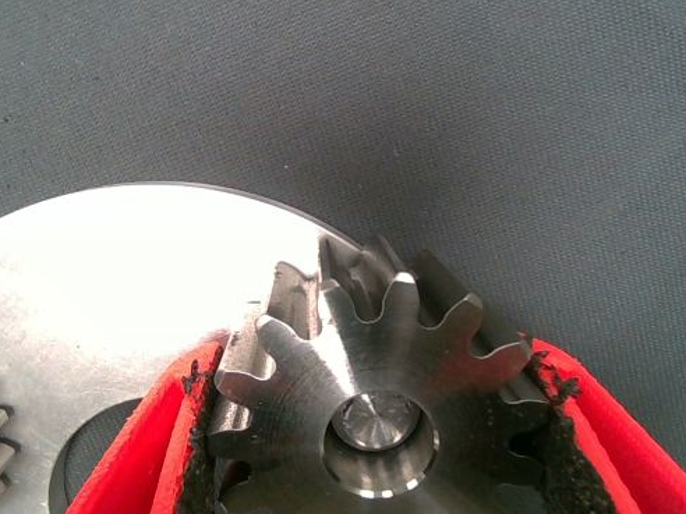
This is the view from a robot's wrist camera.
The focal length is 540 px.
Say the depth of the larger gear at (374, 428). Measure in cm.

approx. 7.9 centimeters

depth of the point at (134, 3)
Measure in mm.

approx. 91 millimeters

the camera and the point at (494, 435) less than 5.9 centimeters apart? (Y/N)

N

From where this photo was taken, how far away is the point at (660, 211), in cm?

approx. 11.2 centimeters

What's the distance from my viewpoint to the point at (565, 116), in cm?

approx. 10.4 centimeters

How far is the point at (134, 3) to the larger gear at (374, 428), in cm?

approx. 8.3 centimeters

